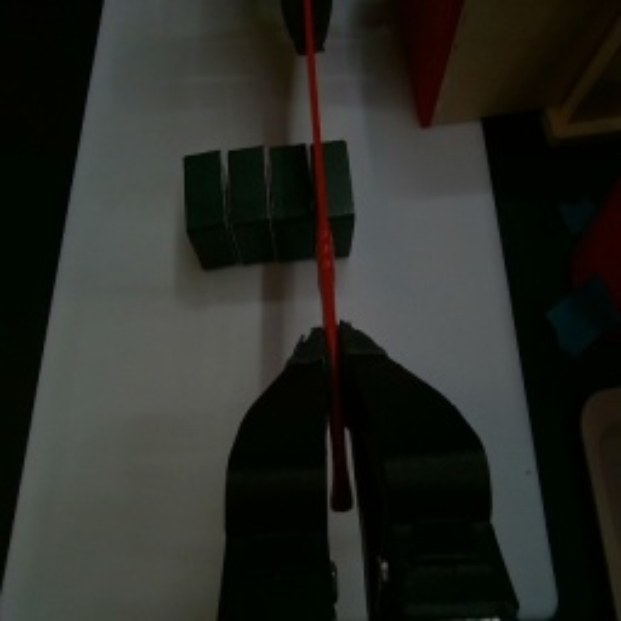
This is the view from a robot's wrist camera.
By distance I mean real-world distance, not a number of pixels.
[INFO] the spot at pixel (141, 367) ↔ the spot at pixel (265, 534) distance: 13.8 cm.
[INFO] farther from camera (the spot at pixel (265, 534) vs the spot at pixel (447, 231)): The spot at pixel (447, 231).
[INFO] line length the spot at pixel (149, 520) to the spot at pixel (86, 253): 10.9 cm.
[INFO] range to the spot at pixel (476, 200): 21.1 cm.
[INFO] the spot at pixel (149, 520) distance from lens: 17.1 cm.
